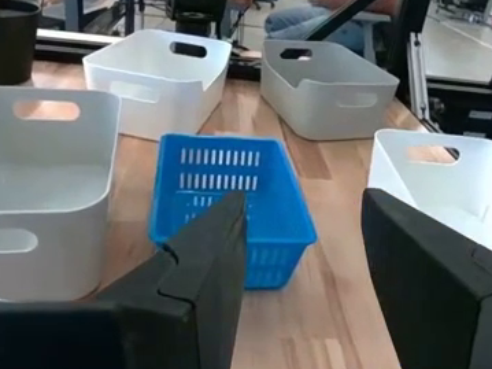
(1) If the robot turned its wrist camera as little as possible so that the grey basket seen at (328, 91) just slipped out of view, would it turn right or left?
Solution: left
(2) Ignoring the half of the frame that the grey basket seen at (328, 91) is in, which half remains to look at, right or left?
Solution: left
